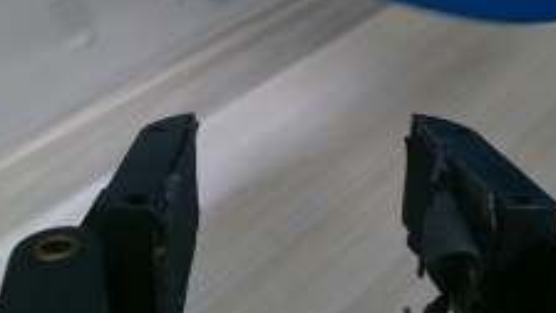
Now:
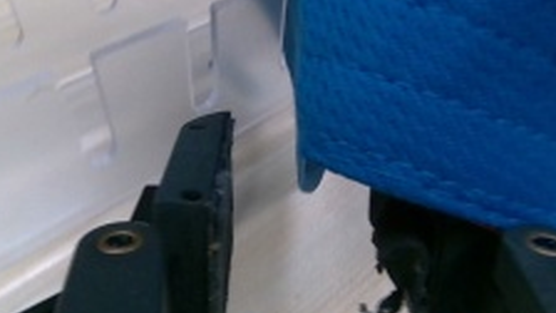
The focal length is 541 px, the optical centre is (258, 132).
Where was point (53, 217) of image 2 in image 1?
[43, 107]
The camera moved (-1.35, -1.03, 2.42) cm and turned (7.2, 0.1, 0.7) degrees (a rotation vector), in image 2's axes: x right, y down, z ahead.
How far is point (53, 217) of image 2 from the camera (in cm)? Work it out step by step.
Match in image 1: (43, 107)
Lens distortion: small
Without the rotation = (43, 107) rotated by (-7.2, -0.1, -0.7) degrees = (42, 178)
Parallax in y = 178 - 217 = -39 px
Pixels from centre = 178 - 132 = 46 px
Depth = (focal length * move down - pixels from centre * move ahead) / parallax = (541 * (-1.03) - 46 * 2.42) / (-39) = (-557.23 - 111.32) / (-39) = -668.55 / (-39) = 17.1 cm
